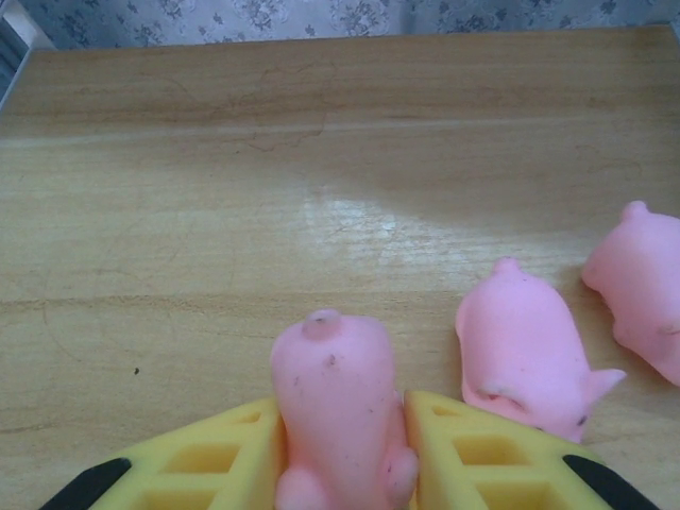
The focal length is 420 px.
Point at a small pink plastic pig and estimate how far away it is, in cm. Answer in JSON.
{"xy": [335, 372], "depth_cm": 7.6}
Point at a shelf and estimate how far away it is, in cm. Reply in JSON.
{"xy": [213, 159], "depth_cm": 15.9}
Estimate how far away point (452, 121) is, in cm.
16.2
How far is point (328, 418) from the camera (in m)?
0.075
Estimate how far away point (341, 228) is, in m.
0.143
